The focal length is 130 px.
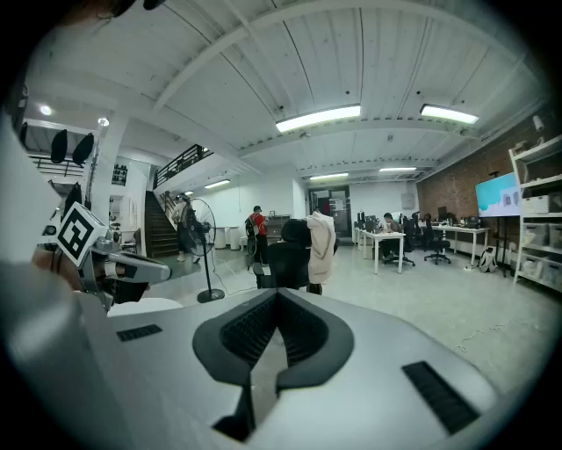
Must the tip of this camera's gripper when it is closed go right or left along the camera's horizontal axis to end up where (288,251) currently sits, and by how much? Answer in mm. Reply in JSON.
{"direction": "right", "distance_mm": 55}

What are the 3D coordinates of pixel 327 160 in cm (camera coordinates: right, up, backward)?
(145.4, 195.6, -376.4)

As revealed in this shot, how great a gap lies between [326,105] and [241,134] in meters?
1.72

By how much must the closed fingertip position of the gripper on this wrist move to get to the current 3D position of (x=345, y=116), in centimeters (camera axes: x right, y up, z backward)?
(90.6, 154.6, -134.0)

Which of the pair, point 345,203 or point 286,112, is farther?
point 345,203

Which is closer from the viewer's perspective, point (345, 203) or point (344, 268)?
point (344, 268)

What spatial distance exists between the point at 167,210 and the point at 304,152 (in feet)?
18.57

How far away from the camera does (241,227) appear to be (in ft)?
14.45

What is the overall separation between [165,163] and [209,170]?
16.893 ft

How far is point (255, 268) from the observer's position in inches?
48.18

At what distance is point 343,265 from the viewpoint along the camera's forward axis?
9.639ft

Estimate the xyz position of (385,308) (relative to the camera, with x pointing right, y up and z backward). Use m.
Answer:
(1.309, -1.065, -1.247)

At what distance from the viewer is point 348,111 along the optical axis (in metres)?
1.34

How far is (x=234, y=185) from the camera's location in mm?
4578

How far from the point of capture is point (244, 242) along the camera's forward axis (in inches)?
155.18

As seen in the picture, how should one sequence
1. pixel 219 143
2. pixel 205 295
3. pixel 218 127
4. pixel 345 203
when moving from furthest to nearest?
pixel 345 203 > pixel 219 143 > pixel 218 127 > pixel 205 295

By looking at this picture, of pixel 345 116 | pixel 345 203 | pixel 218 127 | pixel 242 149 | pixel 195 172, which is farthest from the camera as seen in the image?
pixel 345 203

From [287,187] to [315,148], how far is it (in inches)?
53.07

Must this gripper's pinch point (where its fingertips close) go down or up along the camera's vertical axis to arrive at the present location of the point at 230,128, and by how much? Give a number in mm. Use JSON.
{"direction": "up", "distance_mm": 1909}

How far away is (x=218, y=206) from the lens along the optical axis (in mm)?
4881

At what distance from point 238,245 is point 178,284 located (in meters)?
2.52

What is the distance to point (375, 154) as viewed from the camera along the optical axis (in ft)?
10.33

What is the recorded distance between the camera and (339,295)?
5.678 ft

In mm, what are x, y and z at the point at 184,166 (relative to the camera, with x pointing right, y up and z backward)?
(-3798, 2251, -4339)

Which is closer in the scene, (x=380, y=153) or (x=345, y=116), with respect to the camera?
(x=345, y=116)

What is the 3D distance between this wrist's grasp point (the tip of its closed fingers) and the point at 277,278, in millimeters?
860

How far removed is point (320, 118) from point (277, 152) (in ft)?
6.22
